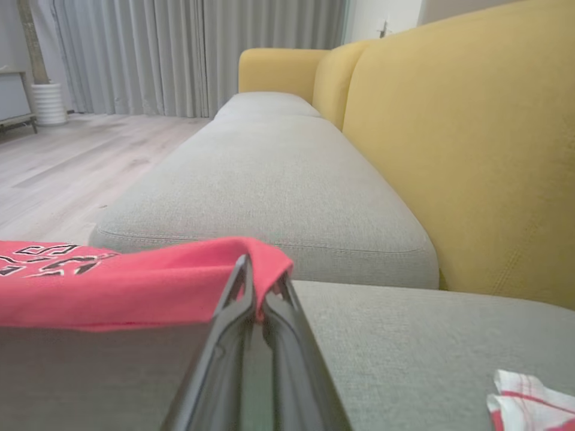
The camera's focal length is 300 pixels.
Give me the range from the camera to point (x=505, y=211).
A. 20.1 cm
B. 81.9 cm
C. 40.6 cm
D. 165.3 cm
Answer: C. 40.6 cm
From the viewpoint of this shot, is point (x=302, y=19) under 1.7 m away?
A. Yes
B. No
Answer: B. No
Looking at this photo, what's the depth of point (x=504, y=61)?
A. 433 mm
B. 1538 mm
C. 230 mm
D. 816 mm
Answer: A. 433 mm
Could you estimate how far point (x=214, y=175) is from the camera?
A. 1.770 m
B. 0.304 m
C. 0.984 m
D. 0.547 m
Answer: D. 0.547 m
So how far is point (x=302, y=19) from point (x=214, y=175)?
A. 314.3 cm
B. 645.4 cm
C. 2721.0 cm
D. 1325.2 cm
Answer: A. 314.3 cm
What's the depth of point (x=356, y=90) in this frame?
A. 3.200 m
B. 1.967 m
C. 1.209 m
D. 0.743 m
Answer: C. 1.209 m
